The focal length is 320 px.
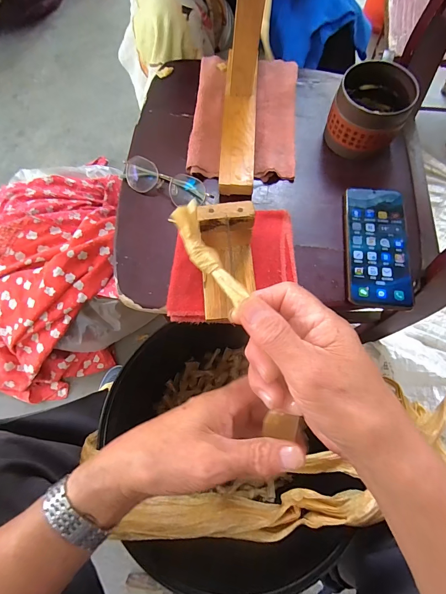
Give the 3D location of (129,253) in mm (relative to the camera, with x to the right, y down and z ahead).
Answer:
(-119, -56, 405)

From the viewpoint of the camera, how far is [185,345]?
2.036 feet

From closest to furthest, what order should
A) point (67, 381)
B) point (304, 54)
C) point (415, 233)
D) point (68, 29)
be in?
point (415, 233) < point (304, 54) < point (67, 381) < point (68, 29)

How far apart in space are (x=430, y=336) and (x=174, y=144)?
2.343ft

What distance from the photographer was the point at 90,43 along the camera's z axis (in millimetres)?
1261

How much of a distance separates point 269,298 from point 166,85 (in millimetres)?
459

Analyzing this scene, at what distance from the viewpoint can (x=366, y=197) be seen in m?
0.416

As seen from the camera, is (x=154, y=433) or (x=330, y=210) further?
(x=330, y=210)

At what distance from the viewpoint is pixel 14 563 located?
0.203m

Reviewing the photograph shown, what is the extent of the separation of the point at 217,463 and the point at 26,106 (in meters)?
1.391

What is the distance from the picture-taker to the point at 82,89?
3.594 feet

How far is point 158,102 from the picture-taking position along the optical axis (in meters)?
0.495

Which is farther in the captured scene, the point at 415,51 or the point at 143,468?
the point at 415,51

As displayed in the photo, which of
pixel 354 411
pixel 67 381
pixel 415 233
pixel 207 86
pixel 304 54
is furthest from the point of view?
pixel 67 381

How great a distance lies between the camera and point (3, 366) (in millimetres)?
728

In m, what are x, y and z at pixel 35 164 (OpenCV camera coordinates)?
(-0.611, -0.431, 1.027)

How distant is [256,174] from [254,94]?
13.0 cm

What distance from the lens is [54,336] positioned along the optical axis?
65.9cm

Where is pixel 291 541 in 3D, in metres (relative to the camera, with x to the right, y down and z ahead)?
(0.094, 0.337, 0.434)

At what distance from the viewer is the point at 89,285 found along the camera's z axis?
2.119 feet

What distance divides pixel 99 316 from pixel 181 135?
0.406 metres

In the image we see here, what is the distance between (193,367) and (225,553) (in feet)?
0.954

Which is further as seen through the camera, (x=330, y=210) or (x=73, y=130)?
(x=73, y=130)
